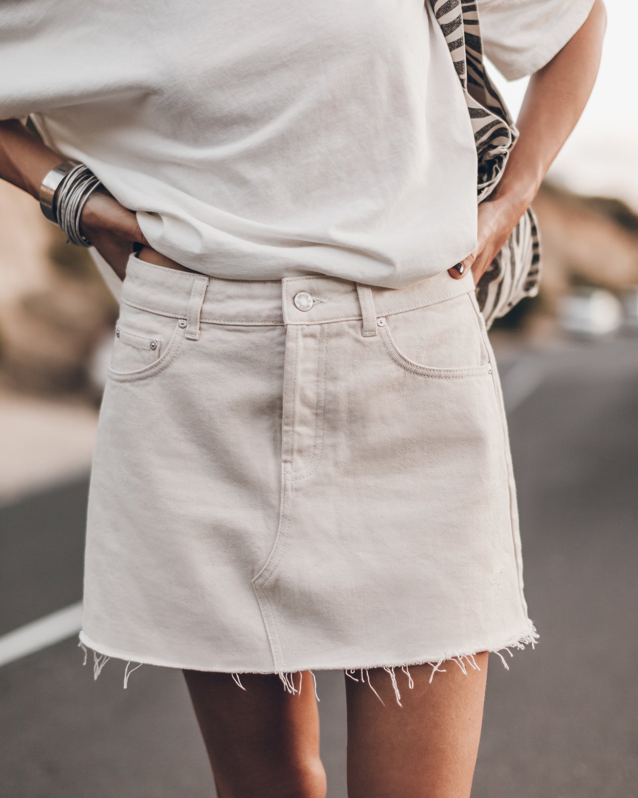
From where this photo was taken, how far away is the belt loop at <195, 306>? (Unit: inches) 45.9 in
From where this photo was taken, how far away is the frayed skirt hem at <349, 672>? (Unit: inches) 47.5 in
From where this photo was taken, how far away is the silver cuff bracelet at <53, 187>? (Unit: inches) 50.6 in
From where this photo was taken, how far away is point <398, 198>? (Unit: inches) 45.5 in
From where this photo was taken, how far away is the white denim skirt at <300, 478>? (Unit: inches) 45.8 in
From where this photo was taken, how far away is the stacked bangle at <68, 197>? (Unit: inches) 50.3 in
